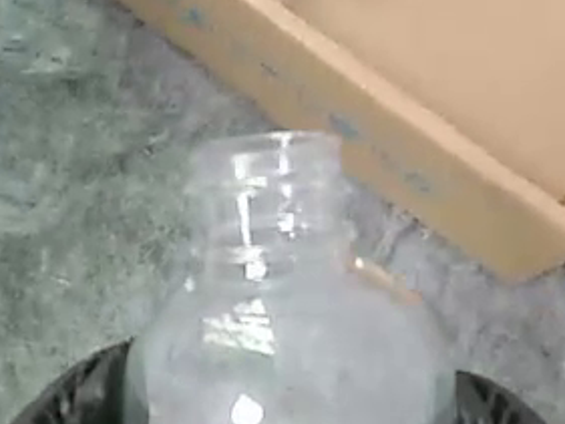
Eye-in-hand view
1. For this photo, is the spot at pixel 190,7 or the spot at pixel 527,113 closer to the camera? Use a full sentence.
Looking at the spot at pixel 190,7 and the spot at pixel 527,113, the camera sits closer to the spot at pixel 190,7.
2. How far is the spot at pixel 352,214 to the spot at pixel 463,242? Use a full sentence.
A straight line from the spot at pixel 352,214 to the spot at pixel 463,242 would be 3.2 centimetres long.
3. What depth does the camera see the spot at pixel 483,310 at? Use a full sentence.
By my estimate, the spot at pixel 483,310 is 24.5 centimetres from the camera.
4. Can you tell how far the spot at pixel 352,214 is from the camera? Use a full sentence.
Looking through the camera, the spot at pixel 352,214 is about 25.0 centimetres away.
